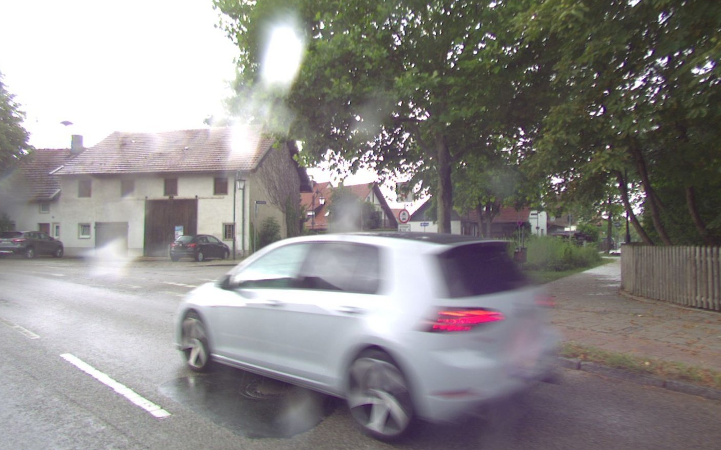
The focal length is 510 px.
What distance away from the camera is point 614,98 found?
8.28 metres

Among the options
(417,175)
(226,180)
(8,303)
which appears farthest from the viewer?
(226,180)

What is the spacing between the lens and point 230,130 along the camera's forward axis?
3718cm

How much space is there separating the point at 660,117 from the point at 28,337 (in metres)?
9.72

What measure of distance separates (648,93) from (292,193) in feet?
108

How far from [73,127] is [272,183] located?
59.5ft

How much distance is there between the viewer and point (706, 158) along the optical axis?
9.17 m

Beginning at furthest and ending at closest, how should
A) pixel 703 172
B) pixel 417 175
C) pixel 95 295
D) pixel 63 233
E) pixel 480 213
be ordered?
1. pixel 480 213
2. pixel 63 233
3. pixel 417 175
4. pixel 95 295
5. pixel 703 172

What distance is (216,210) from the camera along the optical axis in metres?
31.7

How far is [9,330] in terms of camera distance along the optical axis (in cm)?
794

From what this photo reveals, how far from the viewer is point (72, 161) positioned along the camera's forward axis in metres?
38.3

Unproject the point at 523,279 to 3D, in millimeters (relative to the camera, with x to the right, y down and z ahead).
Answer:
(962, 313, 3016)

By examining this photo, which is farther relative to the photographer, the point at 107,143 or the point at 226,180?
the point at 107,143

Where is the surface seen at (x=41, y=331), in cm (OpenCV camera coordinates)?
(-493, 161, 795)

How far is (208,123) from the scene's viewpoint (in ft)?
135

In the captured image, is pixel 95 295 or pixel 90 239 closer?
pixel 95 295

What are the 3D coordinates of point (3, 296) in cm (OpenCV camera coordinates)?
(-878, 172, 1267)

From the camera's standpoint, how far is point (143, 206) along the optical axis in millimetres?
32717

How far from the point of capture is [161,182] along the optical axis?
32517mm

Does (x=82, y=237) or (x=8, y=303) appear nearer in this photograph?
(x=8, y=303)

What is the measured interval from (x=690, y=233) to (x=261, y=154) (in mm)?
25959

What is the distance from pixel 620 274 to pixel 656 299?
0.37 m

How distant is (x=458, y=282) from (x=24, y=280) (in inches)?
715
